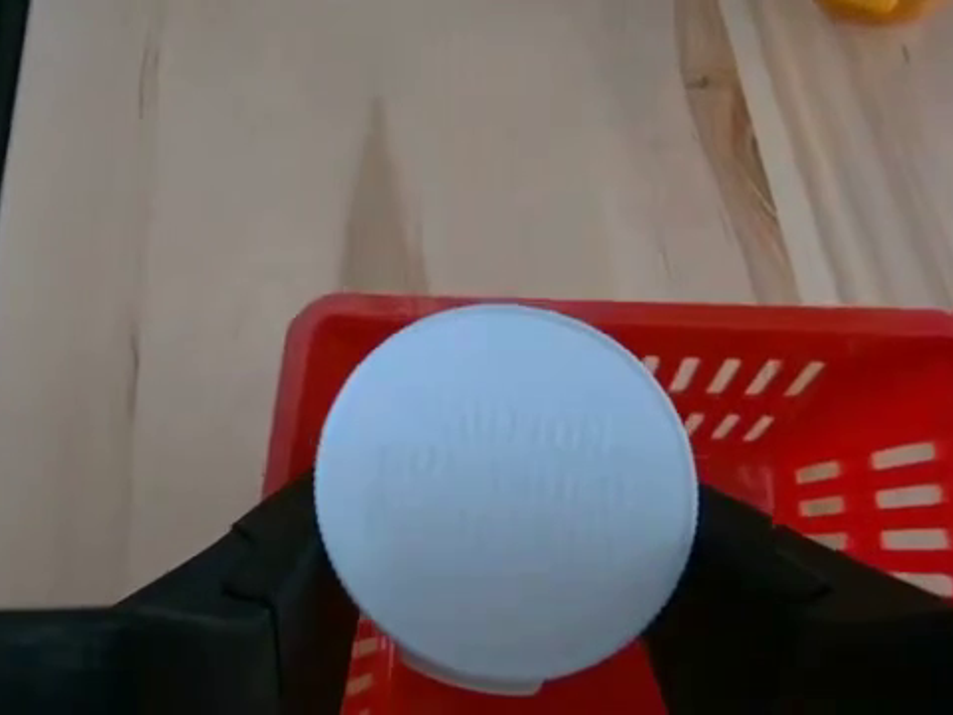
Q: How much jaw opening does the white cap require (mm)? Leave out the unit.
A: 44
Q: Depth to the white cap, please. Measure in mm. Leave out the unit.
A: 75
